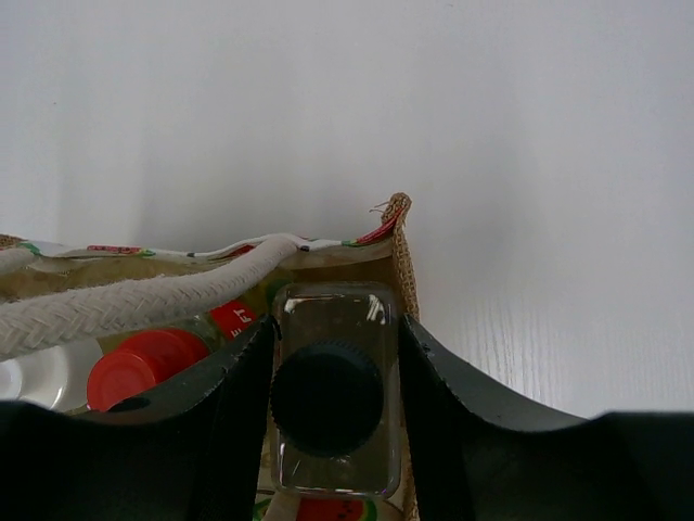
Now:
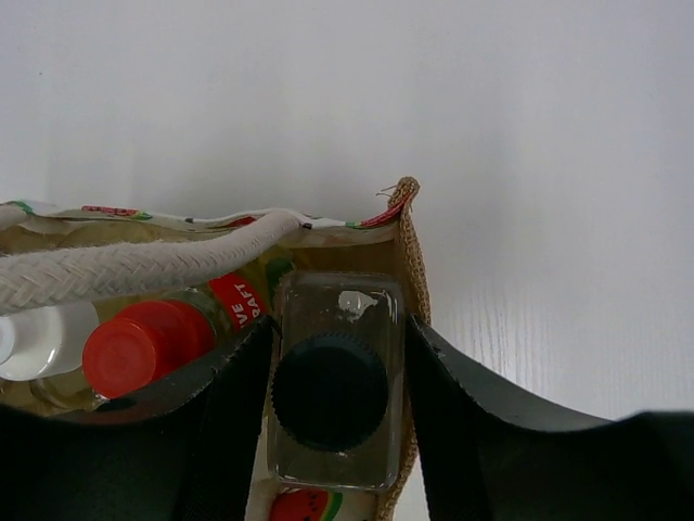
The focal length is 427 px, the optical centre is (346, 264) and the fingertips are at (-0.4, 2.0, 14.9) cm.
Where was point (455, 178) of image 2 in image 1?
[458, 190]
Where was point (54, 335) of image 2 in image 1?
[61, 374]
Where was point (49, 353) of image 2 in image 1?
[56, 391]
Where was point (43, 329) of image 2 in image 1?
[50, 369]
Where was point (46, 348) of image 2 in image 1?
[53, 387]
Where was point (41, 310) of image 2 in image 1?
[48, 351]
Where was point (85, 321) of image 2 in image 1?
[89, 358]
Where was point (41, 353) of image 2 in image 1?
[49, 392]
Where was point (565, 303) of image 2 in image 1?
[571, 318]
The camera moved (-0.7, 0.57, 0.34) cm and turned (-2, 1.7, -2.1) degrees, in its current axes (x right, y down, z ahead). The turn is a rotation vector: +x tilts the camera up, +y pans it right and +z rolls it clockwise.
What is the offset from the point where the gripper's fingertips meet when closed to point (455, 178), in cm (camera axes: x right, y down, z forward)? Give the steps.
Match in image 1: (458, 190)
Lens distortion: too large to triangulate
Depth by eye ~ 30.5 cm
Right of the camera = (x - centre x) * depth / focal length = (455 - 346) * 30.5 / 427 = 7.8 cm
Down from the camera = (y - centre y) * depth / focal length = (178 - 264) * 30.5 / 427 = -6.1 cm
From the fingertips = (right, down, depth) - fingertips = (7.8, -6.1, 30.5) - (-0.4, 2.0, 14.9) = (8.2, -8.1, 15.6) cm
Between the fingers? no
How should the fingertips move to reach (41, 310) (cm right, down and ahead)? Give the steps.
Match in image 1: (48, 351)
Lens distortion: small
With the camera's turn undone = (48, 351) rotated by (2, -1.7, 2.1) degrees = (28, 326)
Disparity in y = 326 - 310 = 16 px
Pixels from centre = 326 - 264 = 62 px
Depth = (focal length * move down - pixels from centre * move ahead) / disparity = (427 * 0.57 - 62 * 0.34) / 16 = (243.39 - 21.08) / 16 = 222.31 / 16 = 13.9 cm
Right of the camera ~ -10.1 cm
Down from the camera ~ 1.5 cm
From the fingertips = (right, down, depth) - fingertips = (-10.1, 1.5, 13.9) - (-0.4, 2.0, 14.9) = (-9.7, -0.5, -1.0) cm
Between the fingers? no
